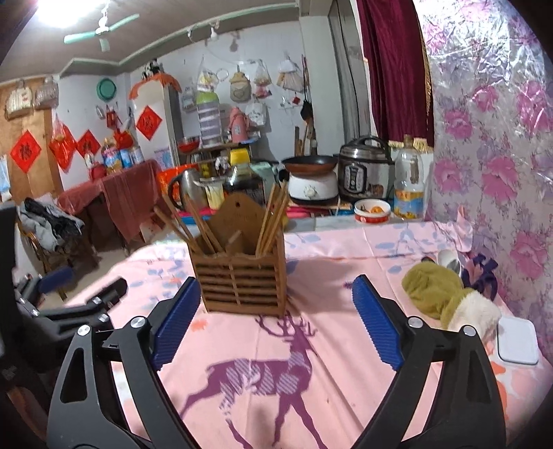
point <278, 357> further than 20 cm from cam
yes
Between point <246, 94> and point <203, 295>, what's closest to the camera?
point <203, 295>
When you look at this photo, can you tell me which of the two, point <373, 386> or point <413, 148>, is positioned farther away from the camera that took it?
point <413, 148>
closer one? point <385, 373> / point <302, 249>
point <385, 373>
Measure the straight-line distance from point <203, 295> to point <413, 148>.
69.7 cm
